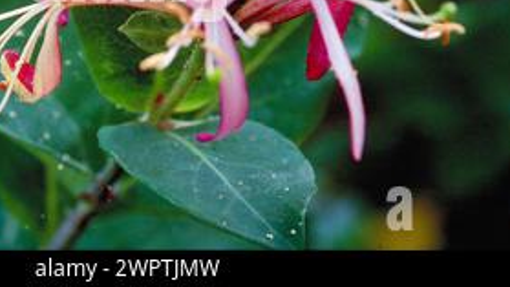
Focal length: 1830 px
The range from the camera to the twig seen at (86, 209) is 0.210 m.
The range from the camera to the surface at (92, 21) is 0.196 m.
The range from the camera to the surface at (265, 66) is 0.227 m.
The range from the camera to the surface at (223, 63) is 0.171 m.
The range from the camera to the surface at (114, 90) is 0.200 m.
